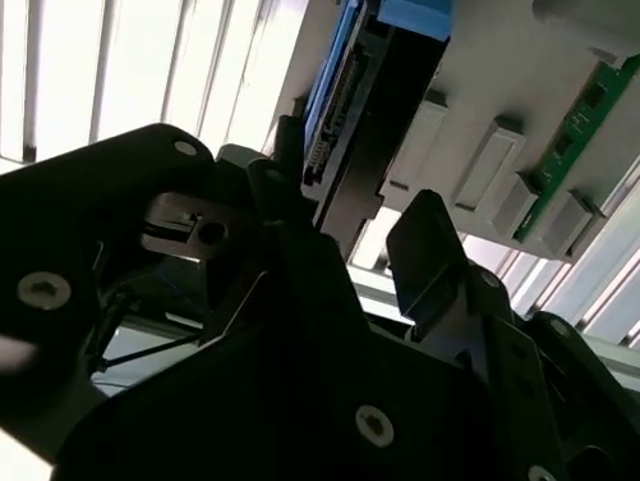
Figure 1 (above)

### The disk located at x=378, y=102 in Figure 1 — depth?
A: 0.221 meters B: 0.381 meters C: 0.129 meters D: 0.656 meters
C

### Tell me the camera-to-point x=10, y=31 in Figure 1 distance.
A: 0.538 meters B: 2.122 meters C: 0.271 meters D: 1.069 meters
C

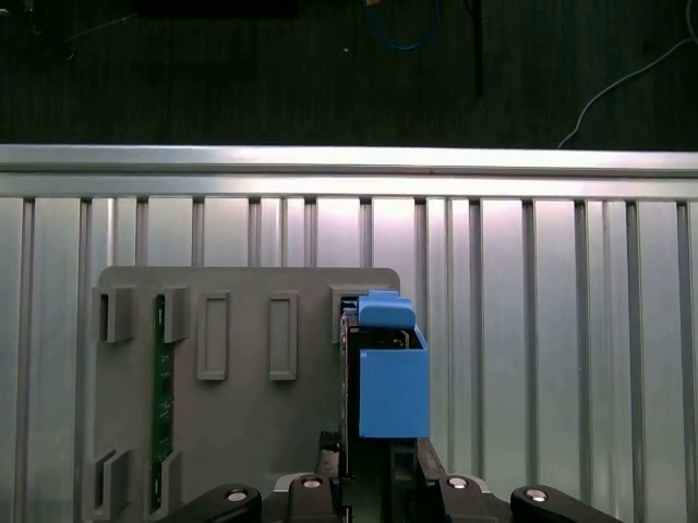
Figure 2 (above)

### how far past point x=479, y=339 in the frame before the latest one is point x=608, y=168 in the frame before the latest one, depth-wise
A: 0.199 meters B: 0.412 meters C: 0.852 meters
A

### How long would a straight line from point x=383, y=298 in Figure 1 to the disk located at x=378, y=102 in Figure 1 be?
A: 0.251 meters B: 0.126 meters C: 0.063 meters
A

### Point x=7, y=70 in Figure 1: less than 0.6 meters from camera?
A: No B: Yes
B

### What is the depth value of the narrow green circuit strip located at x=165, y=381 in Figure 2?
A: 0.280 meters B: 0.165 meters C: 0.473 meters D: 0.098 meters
A

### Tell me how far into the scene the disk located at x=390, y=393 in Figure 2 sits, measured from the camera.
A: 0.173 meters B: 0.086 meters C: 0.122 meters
C

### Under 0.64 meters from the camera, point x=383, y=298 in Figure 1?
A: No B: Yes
B

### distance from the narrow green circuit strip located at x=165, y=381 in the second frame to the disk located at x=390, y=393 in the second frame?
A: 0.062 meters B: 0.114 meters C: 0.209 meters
C

